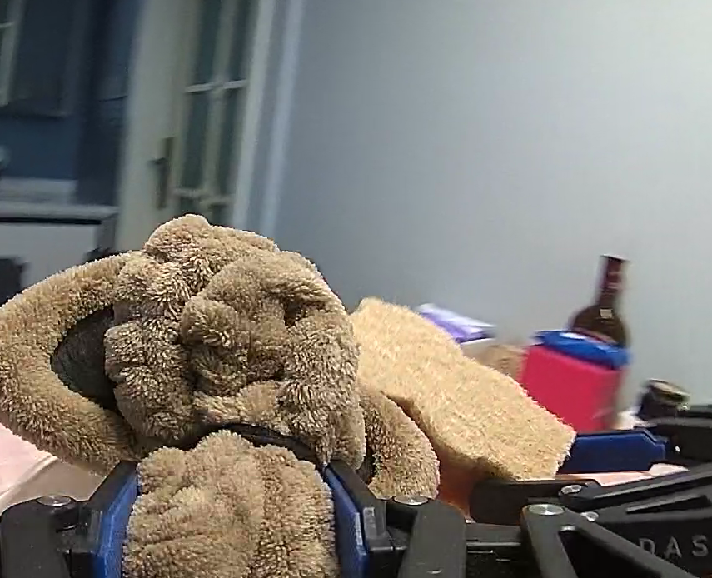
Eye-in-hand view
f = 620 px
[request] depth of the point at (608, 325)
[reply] About 84.2 cm.
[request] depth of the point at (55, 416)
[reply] About 14.1 cm.
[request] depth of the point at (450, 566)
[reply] About 8.3 cm.
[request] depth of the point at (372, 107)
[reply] About 124.9 cm.
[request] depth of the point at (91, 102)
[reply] About 237.7 cm.
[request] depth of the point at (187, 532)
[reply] About 10.8 cm.
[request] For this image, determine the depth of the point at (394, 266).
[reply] About 121.9 cm.
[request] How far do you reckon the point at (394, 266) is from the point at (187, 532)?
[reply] About 112.0 cm.
